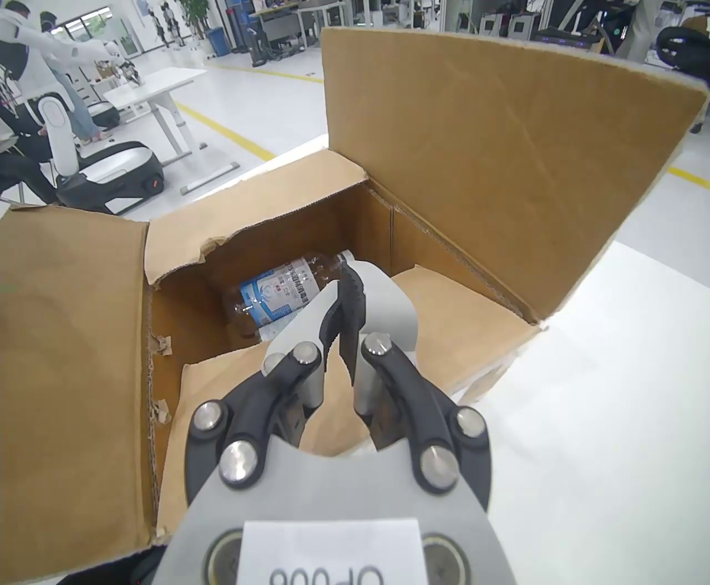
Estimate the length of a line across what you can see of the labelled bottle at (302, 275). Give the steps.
Real span ≈ 17.8 cm
Edge pixels: (229, 319), (346, 250)
Span in the image = √((346 - 229)² + (319 - 250)²) = 136 px
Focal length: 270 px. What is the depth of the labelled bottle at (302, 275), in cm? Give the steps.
Depth = focal length · real span / span in the image = 270 · 17.8 / 136 = 35.3 cm
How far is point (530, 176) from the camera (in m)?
0.130
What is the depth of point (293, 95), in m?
2.847
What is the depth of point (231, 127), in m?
2.543
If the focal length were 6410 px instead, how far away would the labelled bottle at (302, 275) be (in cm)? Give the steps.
Depth = focal length · real span / span in the image = 6410 · 17.8 / 136 = 839.0 cm
